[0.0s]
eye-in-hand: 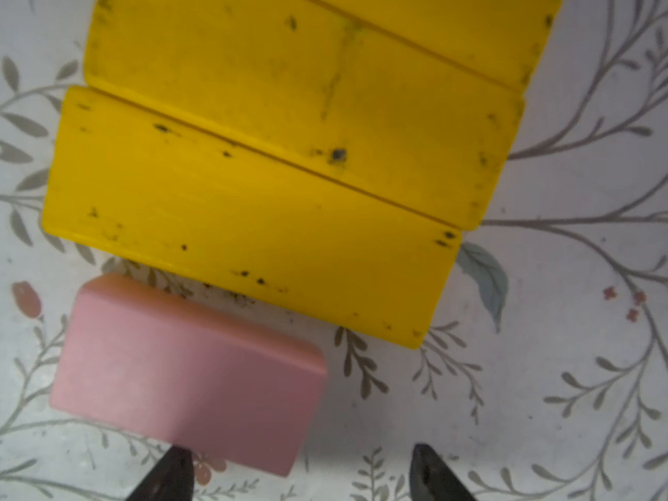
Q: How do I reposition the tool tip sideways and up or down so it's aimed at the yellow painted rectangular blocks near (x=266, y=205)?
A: 0.8 centimeters left; 6.5 centimeters up.
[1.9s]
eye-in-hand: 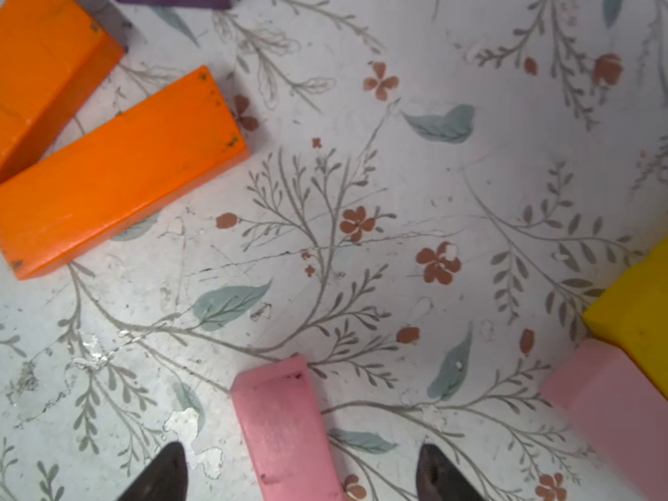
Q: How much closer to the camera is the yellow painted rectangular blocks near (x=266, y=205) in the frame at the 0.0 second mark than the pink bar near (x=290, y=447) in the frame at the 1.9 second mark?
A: 5.1 centimeters.
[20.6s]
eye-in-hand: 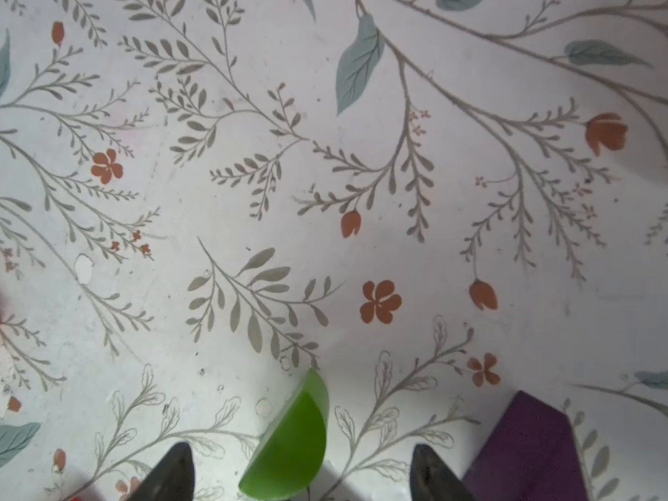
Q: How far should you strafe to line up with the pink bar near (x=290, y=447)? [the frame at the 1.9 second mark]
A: 0.5 centimeters left.
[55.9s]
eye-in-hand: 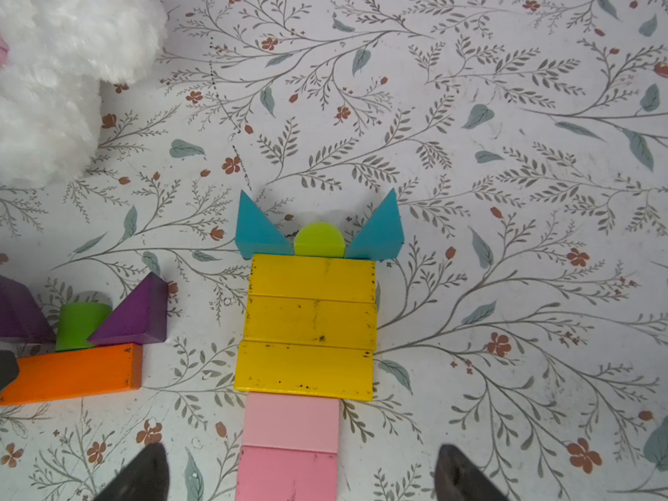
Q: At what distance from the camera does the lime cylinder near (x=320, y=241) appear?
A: 24.3 centimeters.
